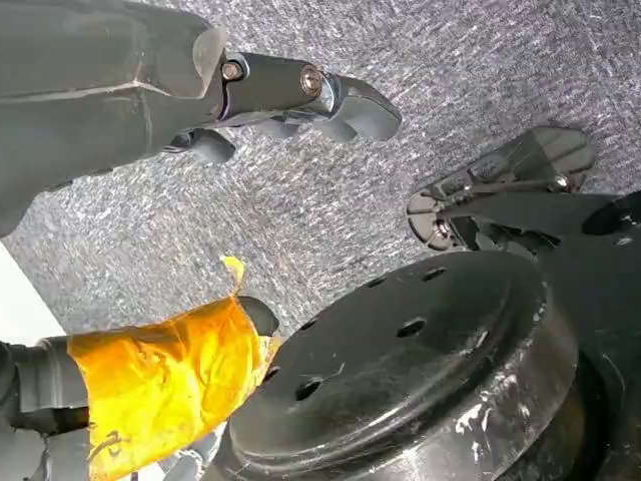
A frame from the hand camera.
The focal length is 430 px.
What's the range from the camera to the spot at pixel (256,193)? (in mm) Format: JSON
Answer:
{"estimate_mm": 716}
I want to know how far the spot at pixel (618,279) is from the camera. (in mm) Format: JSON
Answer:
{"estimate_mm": 168}
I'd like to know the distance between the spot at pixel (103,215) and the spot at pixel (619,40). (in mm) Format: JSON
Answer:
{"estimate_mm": 869}
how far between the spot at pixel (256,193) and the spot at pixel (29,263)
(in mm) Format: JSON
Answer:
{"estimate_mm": 682}
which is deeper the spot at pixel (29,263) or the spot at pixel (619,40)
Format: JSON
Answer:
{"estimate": "spot at pixel (29,263)"}
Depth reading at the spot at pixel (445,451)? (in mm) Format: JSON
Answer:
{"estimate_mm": 87}
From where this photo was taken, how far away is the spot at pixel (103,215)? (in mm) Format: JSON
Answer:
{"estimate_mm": 851}
